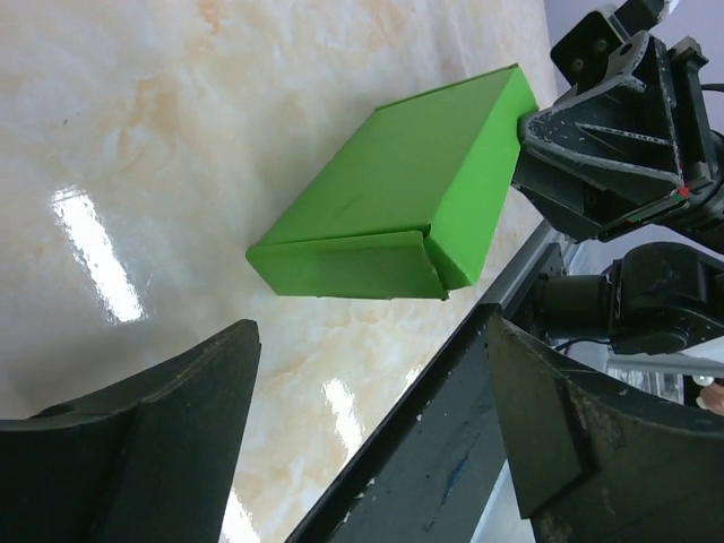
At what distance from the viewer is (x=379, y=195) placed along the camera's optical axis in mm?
161

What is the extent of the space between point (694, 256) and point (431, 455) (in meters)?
0.266

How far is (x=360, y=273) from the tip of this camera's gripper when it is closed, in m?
0.019

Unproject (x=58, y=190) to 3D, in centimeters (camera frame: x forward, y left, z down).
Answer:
(12.5, 8.9, -2.3)

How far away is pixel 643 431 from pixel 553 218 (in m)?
0.190

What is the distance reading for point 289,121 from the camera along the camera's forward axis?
197 millimetres

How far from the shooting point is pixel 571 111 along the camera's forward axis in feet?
0.679

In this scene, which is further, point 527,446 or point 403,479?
point 403,479

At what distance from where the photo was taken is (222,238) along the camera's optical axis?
16.8cm

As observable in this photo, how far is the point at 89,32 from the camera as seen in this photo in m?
0.133

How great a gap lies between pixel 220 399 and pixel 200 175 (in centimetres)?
8.7

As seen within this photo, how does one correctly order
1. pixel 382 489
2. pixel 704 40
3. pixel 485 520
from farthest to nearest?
pixel 704 40
pixel 485 520
pixel 382 489

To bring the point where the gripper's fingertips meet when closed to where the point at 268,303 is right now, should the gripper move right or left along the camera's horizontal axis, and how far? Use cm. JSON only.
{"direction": "left", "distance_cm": 4.2}

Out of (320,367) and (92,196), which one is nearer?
(92,196)

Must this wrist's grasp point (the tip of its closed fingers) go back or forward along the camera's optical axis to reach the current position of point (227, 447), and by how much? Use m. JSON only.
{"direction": "back", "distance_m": 0.029}

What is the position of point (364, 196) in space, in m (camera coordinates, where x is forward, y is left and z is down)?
(0.165, 0.001, -0.028)

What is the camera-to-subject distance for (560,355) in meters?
0.107

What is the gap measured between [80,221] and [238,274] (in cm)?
5.8

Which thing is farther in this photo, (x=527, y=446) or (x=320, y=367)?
(x=320, y=367)

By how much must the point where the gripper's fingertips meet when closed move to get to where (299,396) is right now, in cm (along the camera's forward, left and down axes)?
(4.7, 3.1, 3.6)

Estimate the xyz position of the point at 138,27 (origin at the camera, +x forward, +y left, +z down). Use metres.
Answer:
(0.145, 0.076, -0.081)

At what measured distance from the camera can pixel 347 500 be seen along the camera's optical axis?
0.220 metres

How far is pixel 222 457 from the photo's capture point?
0.377 ft

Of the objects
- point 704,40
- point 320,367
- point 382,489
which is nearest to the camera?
point 320,367

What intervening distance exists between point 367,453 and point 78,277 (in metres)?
0.168

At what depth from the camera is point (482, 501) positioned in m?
0.325

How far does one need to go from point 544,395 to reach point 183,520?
8.3cm
